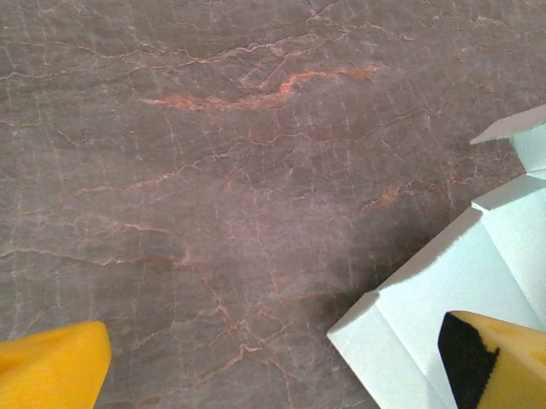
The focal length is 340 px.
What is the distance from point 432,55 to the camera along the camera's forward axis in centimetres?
29.1

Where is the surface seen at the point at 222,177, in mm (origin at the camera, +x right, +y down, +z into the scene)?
(-30, -18, 220)

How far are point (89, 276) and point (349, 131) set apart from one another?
0.200m

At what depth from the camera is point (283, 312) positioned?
22.1cm

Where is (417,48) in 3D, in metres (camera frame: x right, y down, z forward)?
(0.128, -0.135, 0.286)

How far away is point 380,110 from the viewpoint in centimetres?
26.6

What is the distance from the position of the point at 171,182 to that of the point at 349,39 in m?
0.180

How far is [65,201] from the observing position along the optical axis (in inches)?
7.47

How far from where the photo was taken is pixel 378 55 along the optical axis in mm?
272

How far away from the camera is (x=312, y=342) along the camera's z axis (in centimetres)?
22.4

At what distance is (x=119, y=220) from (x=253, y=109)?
4.47 inches

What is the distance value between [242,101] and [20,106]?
0.131 m

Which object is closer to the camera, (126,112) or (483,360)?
(483,360)

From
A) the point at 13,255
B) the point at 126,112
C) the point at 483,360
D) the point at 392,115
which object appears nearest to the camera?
the point at 483,360

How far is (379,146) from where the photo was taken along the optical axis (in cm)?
26.1

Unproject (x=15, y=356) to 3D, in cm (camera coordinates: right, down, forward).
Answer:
(-5.2, 3.1, 6.9)

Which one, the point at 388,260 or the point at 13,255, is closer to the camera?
the point at 13,255

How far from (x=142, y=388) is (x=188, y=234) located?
9.1 centimetres

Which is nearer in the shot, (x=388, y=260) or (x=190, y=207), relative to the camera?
(x=190, y=207)

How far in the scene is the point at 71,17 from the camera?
0.203 metres

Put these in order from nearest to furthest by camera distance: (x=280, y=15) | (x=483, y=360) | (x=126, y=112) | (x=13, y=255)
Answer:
(x=483, y=360), (x=13, y=255), (x=126, y=112), (x=280, y=15)

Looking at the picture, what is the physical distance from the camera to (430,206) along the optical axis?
0.269 m
